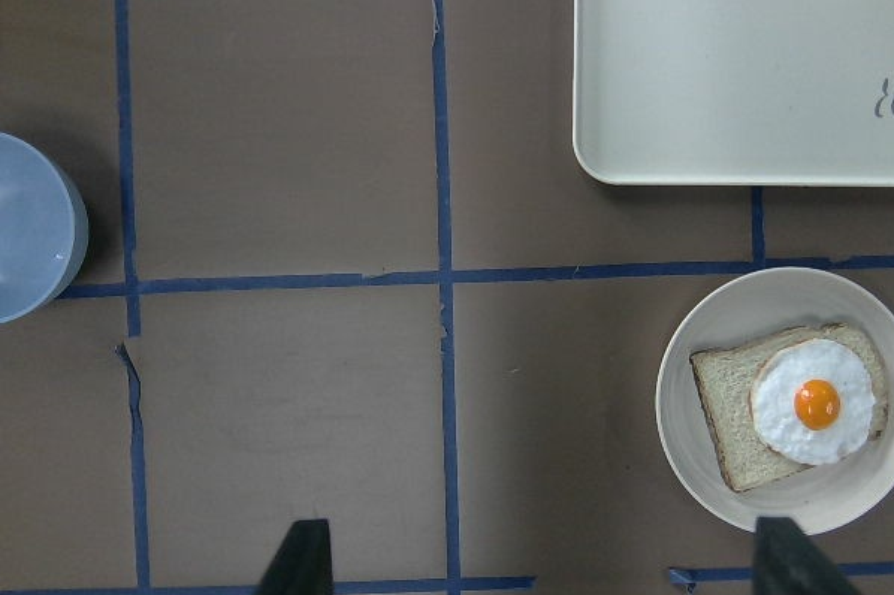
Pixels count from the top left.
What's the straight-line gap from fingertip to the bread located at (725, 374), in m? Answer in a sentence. The gap from the gripper tips to the bread located at (725, 374) is around 0.388 metres.
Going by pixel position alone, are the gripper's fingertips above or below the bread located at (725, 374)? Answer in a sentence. In the picture, the gripper's fingertips are below the bread located at (725, 374).
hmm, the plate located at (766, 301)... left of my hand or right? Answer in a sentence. Aligning the TCP with the plate located at (766, 301) requires a shift to the right.
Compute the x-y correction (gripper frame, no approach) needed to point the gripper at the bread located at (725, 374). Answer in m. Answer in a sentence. Aligning the claw with the bread located at (725, 374) in the gripper's frame takes 0.164 metres right and 0.046 metres down.
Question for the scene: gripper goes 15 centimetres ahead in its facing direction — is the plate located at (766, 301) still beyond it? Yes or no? Yes
